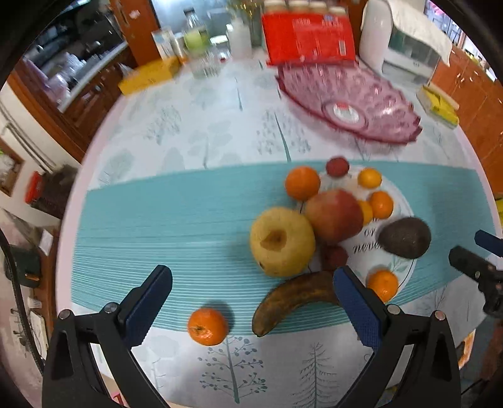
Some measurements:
Seen from the camera, which is farther off, the white plate or the yellow pear?
The white plate

How far does the apple seen at [334, 214] lie from the point of view of this shot?
18.0 cm

Does the yellow pear fit in 9 cm of space side to side?
Yes

Depth of the orange seen at [207, 324] from the viewer?
17.0 cm

